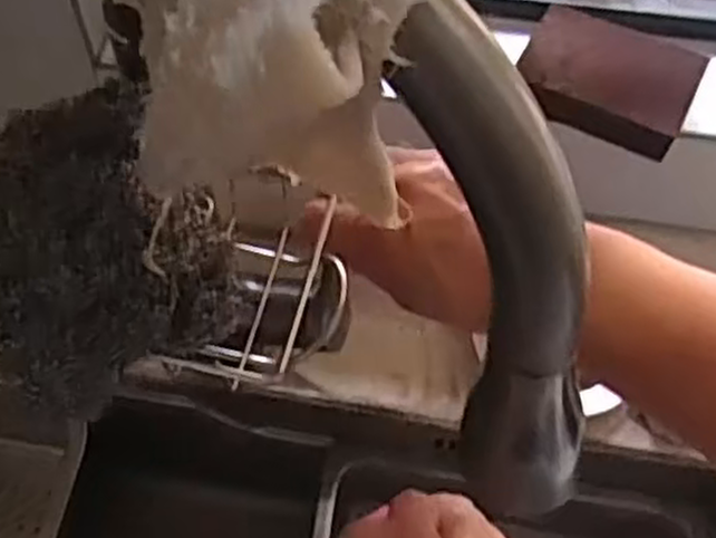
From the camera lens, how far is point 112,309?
30.1 cm

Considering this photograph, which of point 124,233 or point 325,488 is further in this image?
point 325,488

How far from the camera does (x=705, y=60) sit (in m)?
0.497

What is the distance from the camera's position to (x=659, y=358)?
0.345 meters

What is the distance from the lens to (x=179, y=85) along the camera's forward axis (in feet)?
0.708

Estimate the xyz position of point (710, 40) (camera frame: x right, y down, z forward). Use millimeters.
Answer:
(207, -135, 522)

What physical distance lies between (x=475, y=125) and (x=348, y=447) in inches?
17.49

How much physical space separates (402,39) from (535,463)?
17.8 centimetres

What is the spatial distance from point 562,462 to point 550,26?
283 mm

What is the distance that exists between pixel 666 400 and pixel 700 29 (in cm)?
27.8

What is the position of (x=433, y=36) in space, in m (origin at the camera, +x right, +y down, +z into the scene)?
(0.018, -0.055, 0.205)

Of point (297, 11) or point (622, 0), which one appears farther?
point (622, 0)

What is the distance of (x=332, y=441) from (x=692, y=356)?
33.4 centimetres

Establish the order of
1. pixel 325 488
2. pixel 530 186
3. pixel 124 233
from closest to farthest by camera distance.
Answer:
pixel 530 186, pixel 124 233, pixel 325 488

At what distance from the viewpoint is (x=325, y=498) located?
2.040ft

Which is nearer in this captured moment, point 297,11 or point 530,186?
point 297,11

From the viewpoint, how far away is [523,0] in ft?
1.720

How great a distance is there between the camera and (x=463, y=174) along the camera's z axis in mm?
223

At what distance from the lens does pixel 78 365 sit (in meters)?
0.297

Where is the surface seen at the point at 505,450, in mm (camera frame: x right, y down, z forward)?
(51, 63, 314)

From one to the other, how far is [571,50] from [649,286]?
0.203 metres

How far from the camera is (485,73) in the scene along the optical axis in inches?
8.28

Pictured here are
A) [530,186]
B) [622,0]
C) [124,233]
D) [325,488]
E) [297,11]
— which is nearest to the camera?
[297,11]
